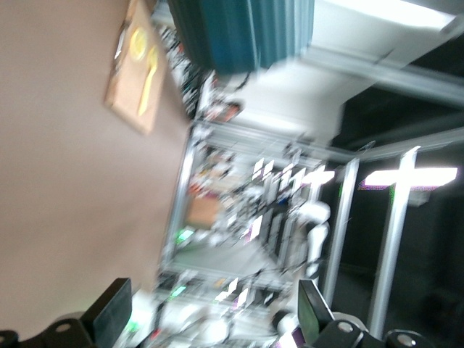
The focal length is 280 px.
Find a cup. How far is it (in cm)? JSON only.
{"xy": [243, 33], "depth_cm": 12.7}
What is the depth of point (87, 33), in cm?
43.9
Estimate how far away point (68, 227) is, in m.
0.510
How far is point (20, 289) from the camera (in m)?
0.407
